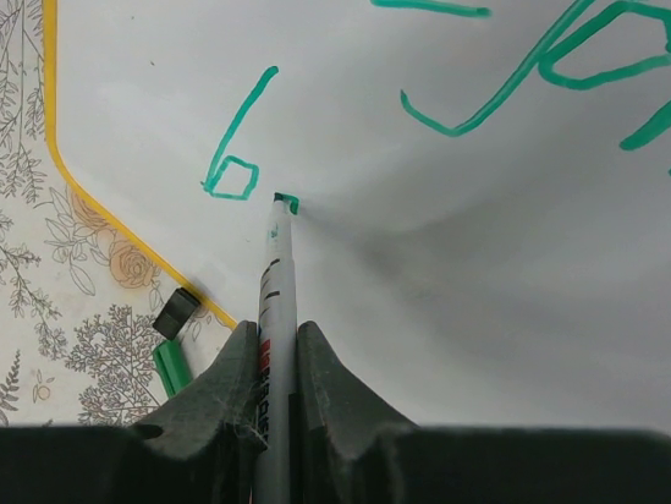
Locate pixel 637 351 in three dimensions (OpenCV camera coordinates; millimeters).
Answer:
(82, 27, 152)

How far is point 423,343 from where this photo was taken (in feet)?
0.633

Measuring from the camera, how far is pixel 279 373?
0.117m

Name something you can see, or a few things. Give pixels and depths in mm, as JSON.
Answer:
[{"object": "marker", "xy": [276, 263], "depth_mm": 152}]

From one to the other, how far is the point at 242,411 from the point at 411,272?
10.0 cm

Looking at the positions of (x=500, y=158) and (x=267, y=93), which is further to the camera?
(x=267, y=93)

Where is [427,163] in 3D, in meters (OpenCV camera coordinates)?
(0.025, -0.024, 0.150)

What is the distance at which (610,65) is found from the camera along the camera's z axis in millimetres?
116

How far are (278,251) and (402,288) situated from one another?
0.049 meters

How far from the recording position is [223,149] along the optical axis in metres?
0.186

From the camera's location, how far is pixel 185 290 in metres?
0.247

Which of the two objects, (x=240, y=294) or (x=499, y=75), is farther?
(x=240, y=294)

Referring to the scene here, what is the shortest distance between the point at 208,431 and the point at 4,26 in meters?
0.304

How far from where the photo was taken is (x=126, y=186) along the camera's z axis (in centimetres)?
22.8

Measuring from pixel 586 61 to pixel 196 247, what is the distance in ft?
0.542

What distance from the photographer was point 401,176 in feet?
0.514

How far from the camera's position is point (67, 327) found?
280 millimetres

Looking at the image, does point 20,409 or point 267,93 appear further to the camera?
point 20,409
